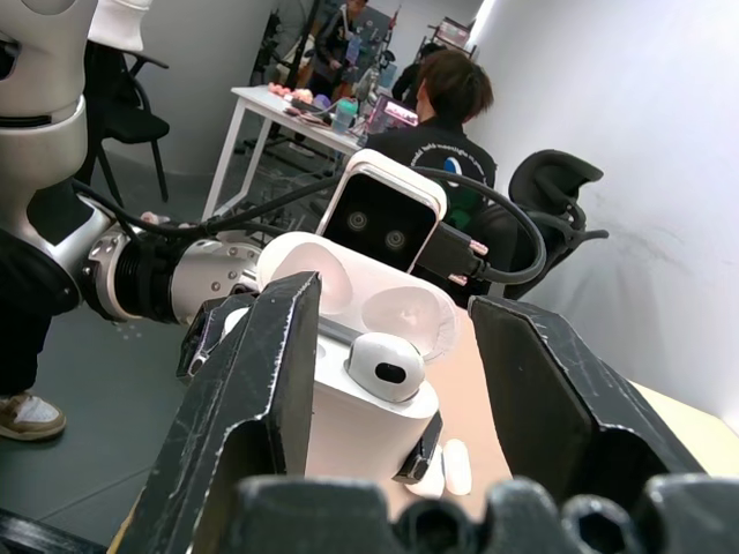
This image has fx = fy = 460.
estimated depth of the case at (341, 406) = 0.111 meters
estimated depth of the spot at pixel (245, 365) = 0.062 meters
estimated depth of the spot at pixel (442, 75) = 1.212 meters
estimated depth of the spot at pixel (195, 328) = 0.120 meters
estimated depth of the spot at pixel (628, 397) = 0.062 meters
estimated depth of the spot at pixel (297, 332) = 0.070 meters
